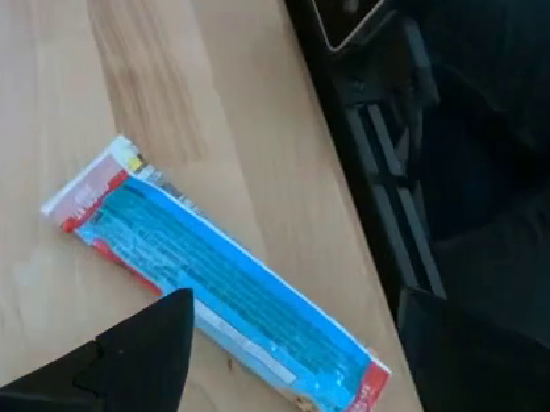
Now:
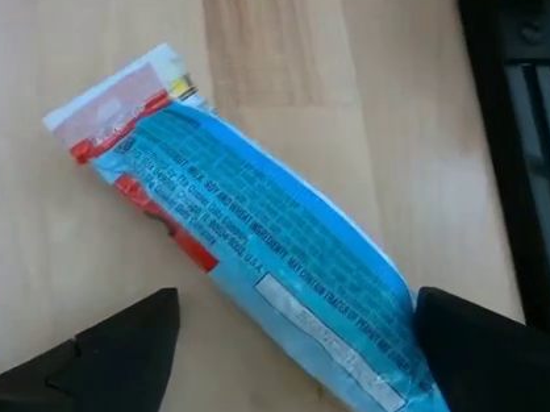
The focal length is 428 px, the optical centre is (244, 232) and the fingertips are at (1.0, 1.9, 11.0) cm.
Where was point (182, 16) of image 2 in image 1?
[96, 109]
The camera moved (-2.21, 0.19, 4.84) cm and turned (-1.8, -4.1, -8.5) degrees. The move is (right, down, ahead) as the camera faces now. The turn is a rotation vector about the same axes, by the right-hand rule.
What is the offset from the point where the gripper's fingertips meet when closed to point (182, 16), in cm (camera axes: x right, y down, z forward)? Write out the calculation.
In image 1: (96, 109)
Lens distortion: small
Without the rotation = (96, 109) rotated by (1.8, 4.1, 8.5) degrees = (148, 79)
Parallax in y = 79 - 16 = 63 px
Pixels from centre = 79 - 232 = -153 px
Depth = (focal length × move down - pixels from centre × move ahead) / parallax = (428 × 0.19 - (-153) × 4.84) / 63 = (81.32 - (-740.52)) / 63 = 821.84 / 63 = 13.0 cm
Right of the camera = (x - centre x) × depth / focal length = (182 - 244) × 13.0 / 428 = -1.9 cm
Down from the camera = (y - centre y) × depth / focal length = (16 - 232) × 13.0 / 428 = -6.6 cm
From the fingertips = (right, down, depth) - fingertips = (-1.9, -6.6, 13.0) - (1.0, 1.9, 11.0) = (-2.9, -8.5, 2.0) cm
Between the fingers? no
